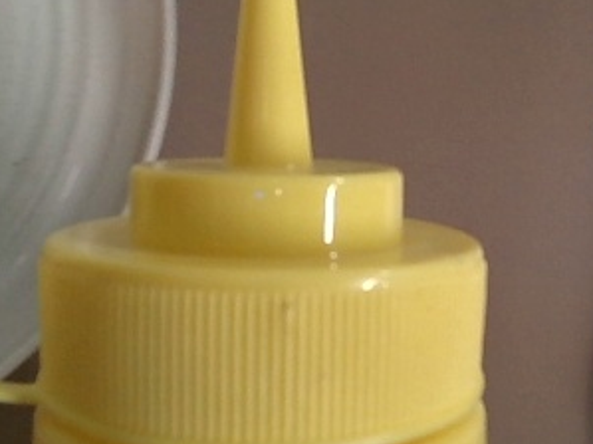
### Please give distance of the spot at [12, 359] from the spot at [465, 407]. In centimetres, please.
Around 11 centimetres.

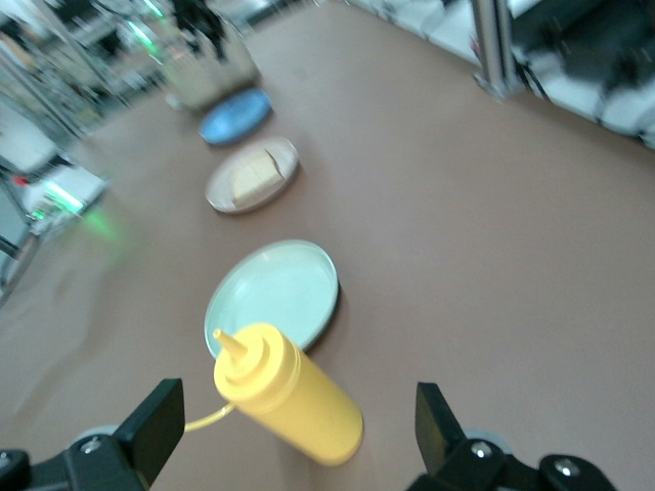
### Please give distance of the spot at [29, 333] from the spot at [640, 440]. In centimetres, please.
Around 95 centimetres.

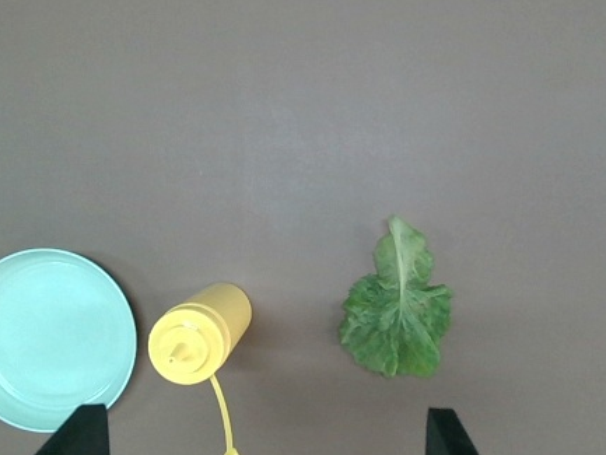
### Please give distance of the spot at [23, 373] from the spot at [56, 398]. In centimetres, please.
Around 5 centimetres.

